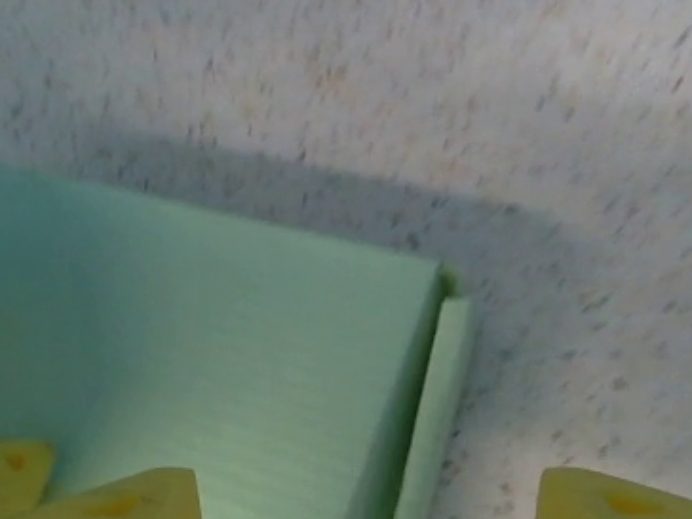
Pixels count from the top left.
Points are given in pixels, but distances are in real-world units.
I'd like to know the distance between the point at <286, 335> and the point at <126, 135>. 4.6 inches.
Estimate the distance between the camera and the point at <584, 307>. 7.5 inches.
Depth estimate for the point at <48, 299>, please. 7.1 inches.
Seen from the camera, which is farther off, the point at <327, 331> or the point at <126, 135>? The point at <126, 135>.
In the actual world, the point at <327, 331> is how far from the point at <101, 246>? 2.5 inches.
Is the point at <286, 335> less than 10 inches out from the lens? Yes.
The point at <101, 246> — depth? 7.2 inches.
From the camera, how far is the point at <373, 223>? 8.4 inches.
